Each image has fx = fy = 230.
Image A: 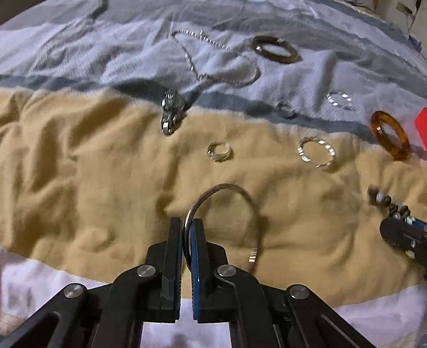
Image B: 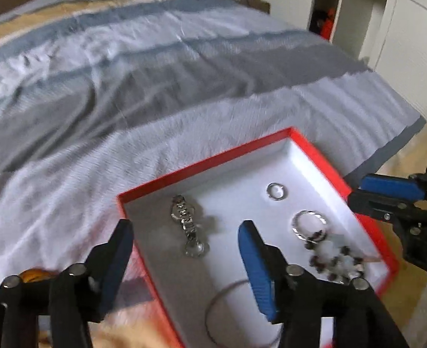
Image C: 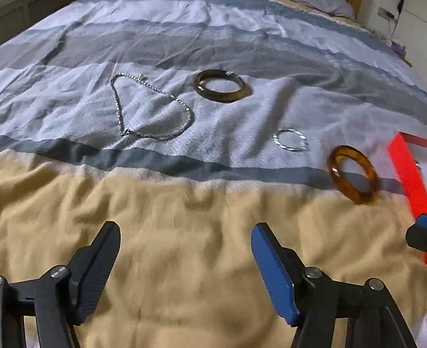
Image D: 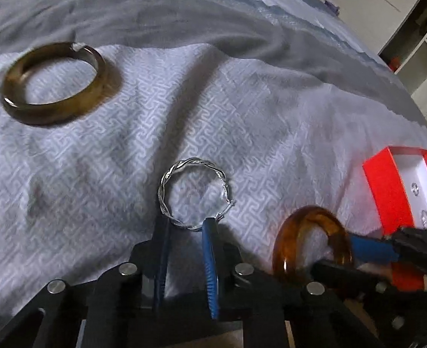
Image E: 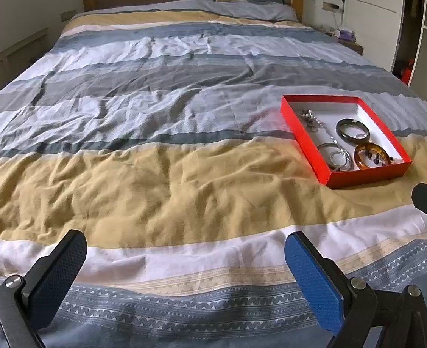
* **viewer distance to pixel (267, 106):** 46 cm
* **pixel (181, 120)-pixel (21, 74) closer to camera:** pixel (181, 120)
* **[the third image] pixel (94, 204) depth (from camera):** 18 cm
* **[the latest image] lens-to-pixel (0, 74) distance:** 99 cm
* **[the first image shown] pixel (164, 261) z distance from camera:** 8 cm
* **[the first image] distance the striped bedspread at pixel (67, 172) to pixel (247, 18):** 42 cm
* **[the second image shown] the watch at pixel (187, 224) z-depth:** 22 cm
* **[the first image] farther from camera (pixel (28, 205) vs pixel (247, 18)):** pixel (247, 18)
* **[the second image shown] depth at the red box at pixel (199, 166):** 22 cm
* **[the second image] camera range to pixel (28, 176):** 22 cm
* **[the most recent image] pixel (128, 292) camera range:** 18 cm
